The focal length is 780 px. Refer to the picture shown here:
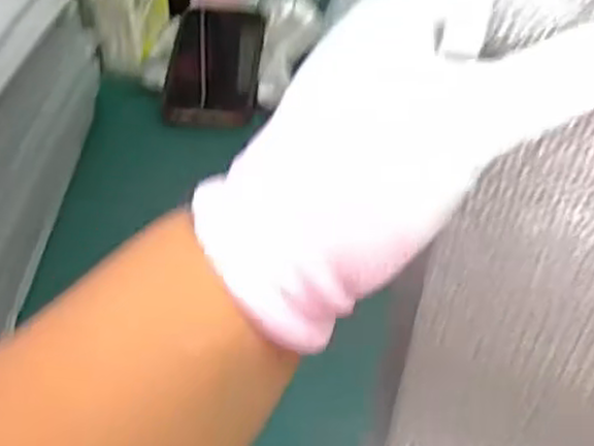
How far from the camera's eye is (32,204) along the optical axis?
1.914 ft

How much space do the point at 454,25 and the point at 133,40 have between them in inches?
21.13

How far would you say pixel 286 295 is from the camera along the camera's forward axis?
0.220m

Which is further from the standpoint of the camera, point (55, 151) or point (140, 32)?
point (140, 32)

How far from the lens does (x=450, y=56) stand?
22.8cm

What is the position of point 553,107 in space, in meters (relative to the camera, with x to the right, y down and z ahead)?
(0.072, -0.032, 0.218)

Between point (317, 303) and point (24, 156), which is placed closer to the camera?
point (317, 303)

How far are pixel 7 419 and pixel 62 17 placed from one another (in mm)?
473

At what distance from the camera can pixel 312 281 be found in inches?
8.71

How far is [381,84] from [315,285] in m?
0.063

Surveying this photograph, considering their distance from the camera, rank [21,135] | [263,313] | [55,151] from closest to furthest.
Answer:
1. [263,313]
2. [21,135]
3. [55,151]

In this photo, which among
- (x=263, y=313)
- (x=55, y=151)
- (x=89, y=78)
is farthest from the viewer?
(x=89, y=78)

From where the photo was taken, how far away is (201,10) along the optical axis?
825 mm

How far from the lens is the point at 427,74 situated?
0.228 m

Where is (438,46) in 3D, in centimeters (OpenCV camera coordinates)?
(4.2, -5.2, 22.9)

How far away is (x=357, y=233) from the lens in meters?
0.221

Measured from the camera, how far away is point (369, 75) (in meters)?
0.234

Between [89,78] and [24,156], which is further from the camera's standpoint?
[89,78]

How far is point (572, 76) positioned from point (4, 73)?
0.412m

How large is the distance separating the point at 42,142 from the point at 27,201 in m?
0.048

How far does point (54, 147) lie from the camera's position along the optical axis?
24.02 inches

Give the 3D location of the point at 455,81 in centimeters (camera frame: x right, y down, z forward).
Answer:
(4.6, -4.1, 22.5)

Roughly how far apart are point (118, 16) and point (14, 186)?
8.73 inches
